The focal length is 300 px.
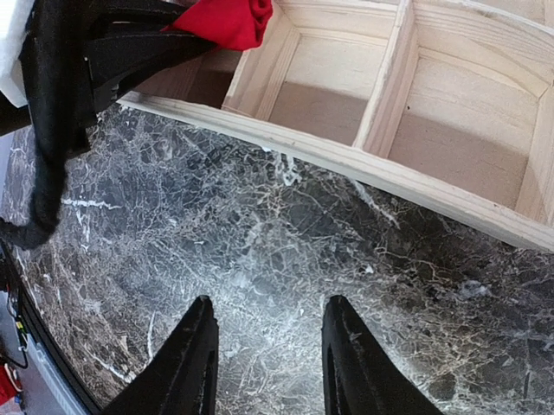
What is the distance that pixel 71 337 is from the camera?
11.45 inches

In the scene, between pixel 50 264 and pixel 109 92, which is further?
pixel 50 264

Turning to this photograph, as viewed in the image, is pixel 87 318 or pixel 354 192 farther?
pixel 87 318

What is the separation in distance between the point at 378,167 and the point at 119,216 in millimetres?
227

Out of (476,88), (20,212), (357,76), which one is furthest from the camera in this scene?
(20,212)

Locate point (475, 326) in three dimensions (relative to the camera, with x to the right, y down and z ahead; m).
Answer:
(0.103, 0.059, 0.114)

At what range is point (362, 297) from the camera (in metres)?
0.144

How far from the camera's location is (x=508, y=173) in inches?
4.32

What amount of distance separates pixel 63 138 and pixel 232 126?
71 mm

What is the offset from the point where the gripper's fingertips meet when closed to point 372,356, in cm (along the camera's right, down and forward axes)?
(1.9, -0.1, -2.9)

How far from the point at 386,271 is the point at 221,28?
0.478 ft

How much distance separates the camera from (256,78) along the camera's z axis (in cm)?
15.0

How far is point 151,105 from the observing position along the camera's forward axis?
150mm

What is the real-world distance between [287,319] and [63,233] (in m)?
0.297

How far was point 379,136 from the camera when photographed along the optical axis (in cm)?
11.0

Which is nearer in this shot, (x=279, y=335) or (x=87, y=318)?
(x=279, y=335)

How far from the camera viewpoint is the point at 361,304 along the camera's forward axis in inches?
5.64

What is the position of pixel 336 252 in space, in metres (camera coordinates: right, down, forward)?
(0.036, 0.023, 0.152)

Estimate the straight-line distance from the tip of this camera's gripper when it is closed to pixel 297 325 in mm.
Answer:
88

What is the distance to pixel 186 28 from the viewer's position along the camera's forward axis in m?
0.130

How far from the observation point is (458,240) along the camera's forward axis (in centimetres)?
12.3

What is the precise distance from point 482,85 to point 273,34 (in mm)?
116

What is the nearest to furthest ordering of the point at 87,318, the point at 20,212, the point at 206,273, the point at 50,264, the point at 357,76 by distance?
the point at 357,76, the point at 206,273, the point at 87,318, the point at 50,264, the point at 20,212

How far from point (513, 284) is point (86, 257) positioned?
0.353m

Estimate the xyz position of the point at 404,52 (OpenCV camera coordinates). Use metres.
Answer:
(0.057, -0.065, 0.103)

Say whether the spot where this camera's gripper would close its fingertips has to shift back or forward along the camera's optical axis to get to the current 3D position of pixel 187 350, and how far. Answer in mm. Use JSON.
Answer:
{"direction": "back", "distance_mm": 26}

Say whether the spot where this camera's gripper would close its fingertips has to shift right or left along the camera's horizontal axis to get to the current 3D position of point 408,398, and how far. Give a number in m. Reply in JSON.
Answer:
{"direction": "right", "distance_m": 0.023}
